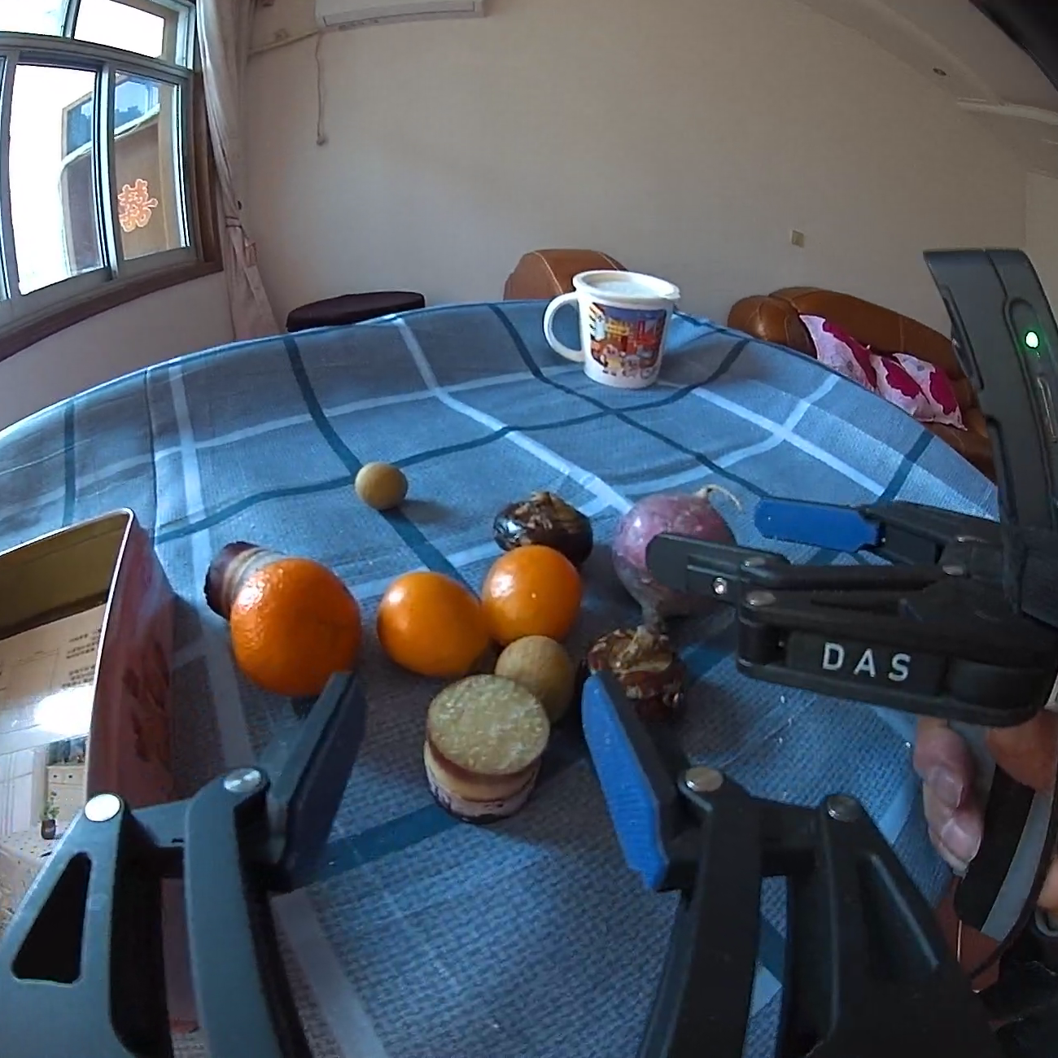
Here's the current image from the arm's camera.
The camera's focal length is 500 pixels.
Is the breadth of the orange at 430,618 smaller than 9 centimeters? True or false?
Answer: true
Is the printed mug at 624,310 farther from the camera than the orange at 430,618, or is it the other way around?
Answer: printed mug
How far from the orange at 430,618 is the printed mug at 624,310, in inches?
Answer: 14
